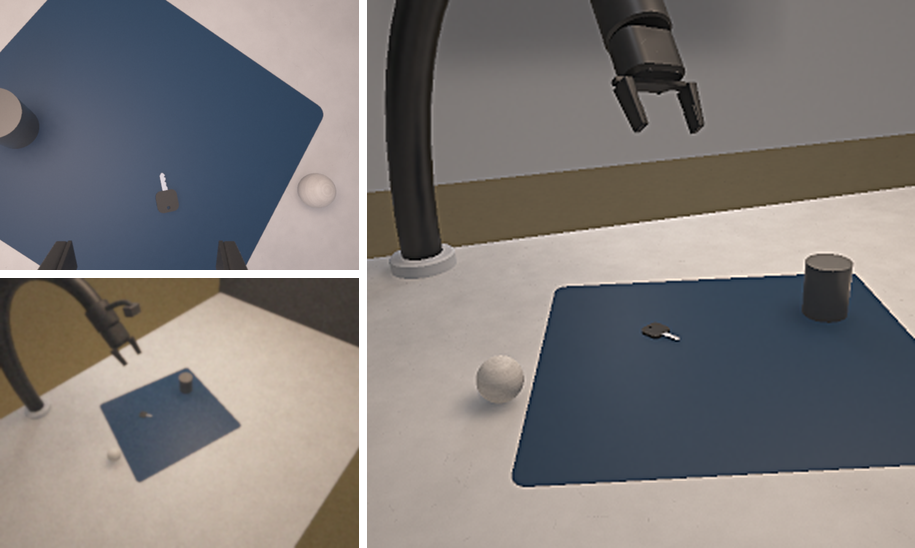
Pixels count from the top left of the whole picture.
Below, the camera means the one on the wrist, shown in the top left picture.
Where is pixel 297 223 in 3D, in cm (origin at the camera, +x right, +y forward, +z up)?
(15.1, 37.4, -11.2)

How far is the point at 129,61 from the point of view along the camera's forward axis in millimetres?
374

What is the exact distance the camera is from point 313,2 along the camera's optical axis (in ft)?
1.476

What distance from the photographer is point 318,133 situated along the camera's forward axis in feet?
1.333

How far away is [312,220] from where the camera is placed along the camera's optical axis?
0.378m

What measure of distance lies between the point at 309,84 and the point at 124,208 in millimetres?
304

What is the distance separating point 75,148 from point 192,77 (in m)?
0.173

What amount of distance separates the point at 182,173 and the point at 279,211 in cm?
13.5

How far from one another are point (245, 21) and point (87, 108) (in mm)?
252

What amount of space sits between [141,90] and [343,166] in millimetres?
290

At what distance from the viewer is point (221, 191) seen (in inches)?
14.28

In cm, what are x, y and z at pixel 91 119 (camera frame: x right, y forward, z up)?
(-10.7, 35.0, 1.9)

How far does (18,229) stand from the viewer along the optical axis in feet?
1.015

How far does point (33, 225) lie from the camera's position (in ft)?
1.029

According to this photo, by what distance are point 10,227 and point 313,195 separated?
346 millimetres

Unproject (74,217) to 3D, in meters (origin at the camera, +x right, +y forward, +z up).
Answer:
(-0.120, 0.323, -0.093)

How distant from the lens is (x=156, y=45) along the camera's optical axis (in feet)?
1.267

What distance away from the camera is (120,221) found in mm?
332
